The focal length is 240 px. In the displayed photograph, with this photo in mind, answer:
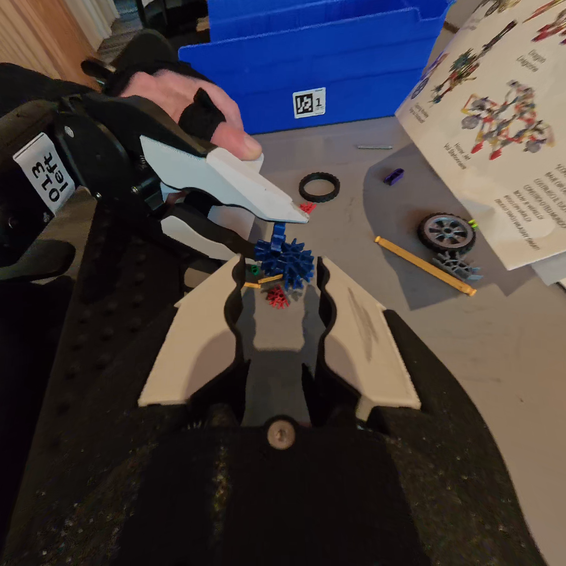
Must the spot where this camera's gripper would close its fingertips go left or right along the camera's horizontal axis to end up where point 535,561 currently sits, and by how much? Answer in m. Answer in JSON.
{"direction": "right", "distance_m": 0.041}

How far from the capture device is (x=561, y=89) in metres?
0.106

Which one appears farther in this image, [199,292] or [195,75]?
[195,75]

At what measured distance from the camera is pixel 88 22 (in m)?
2.964

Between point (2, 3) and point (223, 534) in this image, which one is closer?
point (223, 534)

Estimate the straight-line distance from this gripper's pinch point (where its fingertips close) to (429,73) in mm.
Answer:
171

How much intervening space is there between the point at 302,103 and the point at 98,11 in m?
5.092

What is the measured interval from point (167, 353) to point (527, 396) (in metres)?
0.210

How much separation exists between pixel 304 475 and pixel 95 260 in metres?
0.262

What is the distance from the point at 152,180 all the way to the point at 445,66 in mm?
207

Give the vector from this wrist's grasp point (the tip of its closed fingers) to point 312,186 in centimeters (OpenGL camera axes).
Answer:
(3.3, 9.6, -12.1)

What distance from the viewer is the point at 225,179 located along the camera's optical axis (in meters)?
0.129

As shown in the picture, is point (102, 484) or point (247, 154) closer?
point (102, 484)

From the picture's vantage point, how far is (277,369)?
0.176m

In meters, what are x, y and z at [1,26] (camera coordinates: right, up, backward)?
(-0.482, 0.439, -0.407)

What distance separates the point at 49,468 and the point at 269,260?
183 mm

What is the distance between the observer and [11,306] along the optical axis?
0.774 feet

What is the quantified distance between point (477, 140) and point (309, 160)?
0.659 feet

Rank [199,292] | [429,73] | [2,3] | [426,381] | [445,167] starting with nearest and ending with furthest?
[426,381], [199,292], [445,167], [429,73], [2,3]

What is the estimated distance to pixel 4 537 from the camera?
0.150 m

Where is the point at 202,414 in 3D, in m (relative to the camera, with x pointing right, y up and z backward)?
(-0.022, -0.036, -0.065)

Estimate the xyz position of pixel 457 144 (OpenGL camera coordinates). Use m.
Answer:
(0.098, 0.078, -0.133)

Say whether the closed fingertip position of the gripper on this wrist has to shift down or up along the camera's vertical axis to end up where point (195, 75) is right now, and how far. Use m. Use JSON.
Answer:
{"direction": "up", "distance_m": 0.145}

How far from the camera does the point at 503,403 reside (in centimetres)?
14.9

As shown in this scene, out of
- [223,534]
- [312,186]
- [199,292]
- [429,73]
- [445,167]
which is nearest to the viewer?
[223,534]

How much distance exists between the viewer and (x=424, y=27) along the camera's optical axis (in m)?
0.241

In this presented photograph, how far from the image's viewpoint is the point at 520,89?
11.7 centimetres
